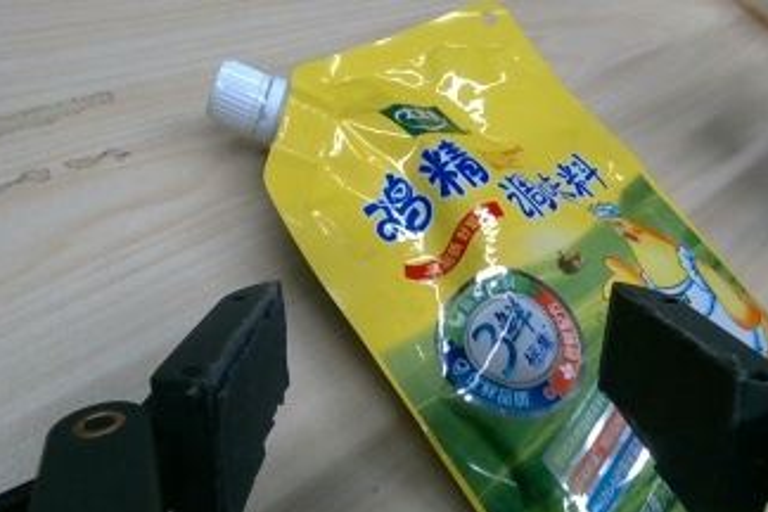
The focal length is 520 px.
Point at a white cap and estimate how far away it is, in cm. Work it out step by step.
Location: (247, 98)
Endpoints: (215, 89), (281, 113)
Size in the image = √((281 − 215)² + (113 − 89)²) = 70 px
Actual size ≈ 2.1 cm
Distance = focal length × actual size / size in the image = 520 × 2.1 / 70 = 15.6 cm
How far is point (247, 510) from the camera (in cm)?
12.5
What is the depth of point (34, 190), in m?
0.153
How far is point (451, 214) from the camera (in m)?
0.160
